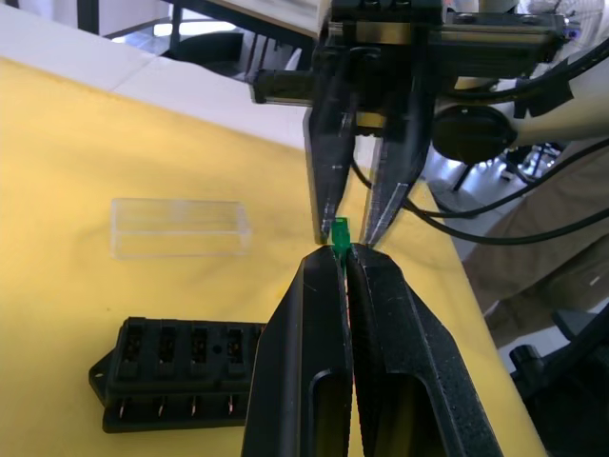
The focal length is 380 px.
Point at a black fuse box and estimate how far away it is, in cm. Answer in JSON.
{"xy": [174, 375], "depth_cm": 15.7}
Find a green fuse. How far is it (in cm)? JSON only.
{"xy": [341, 238], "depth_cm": 9.9}
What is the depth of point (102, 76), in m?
0.446
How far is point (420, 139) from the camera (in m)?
0.127
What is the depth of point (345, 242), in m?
0.098
